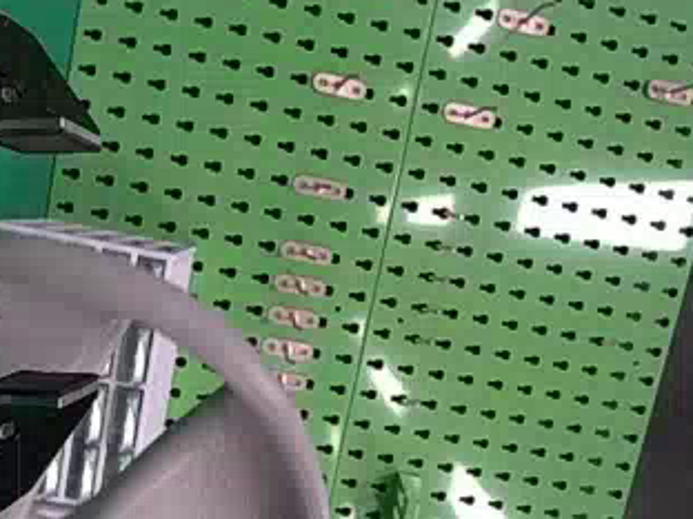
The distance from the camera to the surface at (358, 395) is 74 cm.
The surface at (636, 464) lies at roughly 82 cm from the camera.
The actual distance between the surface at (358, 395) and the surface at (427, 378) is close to 11 cm.
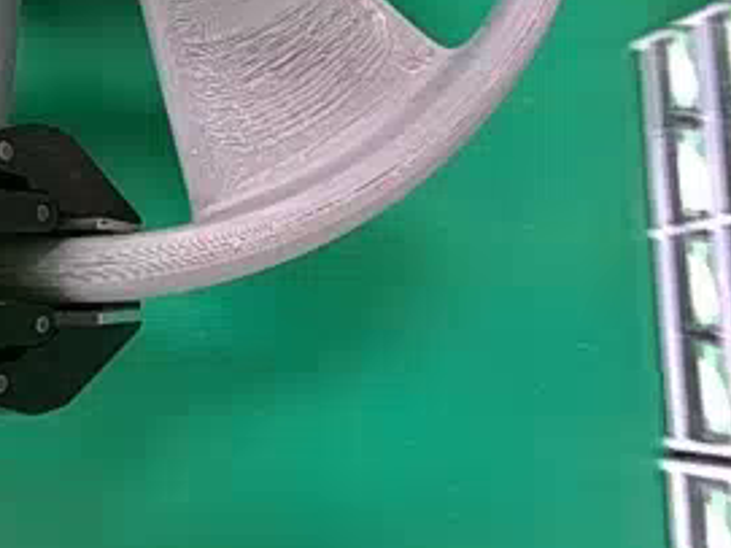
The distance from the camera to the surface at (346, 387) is 30 cm.
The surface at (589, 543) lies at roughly 37 cm from the camera.
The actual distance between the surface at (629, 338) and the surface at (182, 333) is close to 31 cm.
